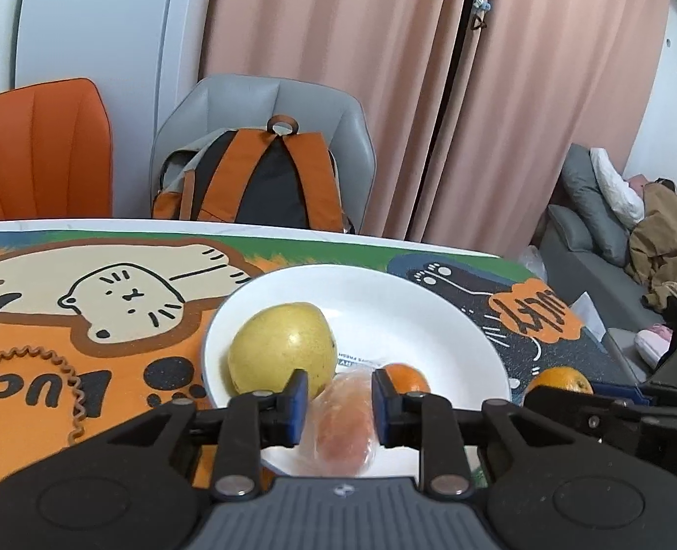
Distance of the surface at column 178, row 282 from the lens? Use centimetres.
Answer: 31.7
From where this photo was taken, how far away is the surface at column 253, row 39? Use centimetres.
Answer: 114.7
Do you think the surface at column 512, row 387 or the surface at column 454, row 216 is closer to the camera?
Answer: surface at column 512, row 387
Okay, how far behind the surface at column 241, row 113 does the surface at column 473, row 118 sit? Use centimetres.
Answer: 69.4
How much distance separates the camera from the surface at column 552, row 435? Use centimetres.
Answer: 7.3
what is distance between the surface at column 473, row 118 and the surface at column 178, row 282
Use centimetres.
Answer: 149.2
